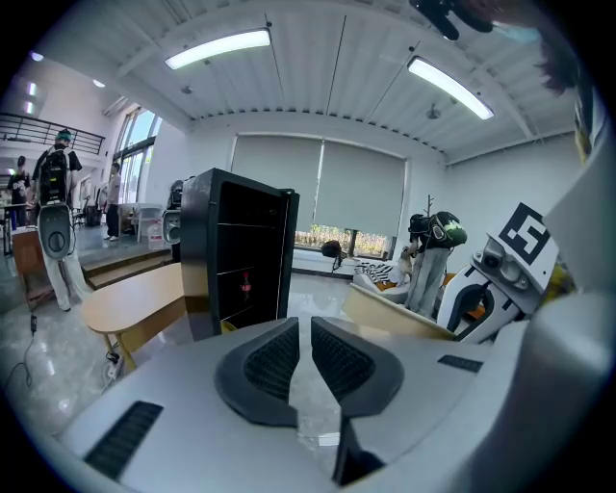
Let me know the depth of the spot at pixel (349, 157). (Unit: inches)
The depth is 85.4 inches.

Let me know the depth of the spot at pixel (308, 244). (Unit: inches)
The depth is 101.0 inches.

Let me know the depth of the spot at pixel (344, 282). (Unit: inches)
The depth is 88.2 inches.

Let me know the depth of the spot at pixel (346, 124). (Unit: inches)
The depth is 76.0 inches.

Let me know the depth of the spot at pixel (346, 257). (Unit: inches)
The depth is 93.9 inches.

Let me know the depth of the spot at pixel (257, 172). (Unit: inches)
The depth is 88.1 inches.

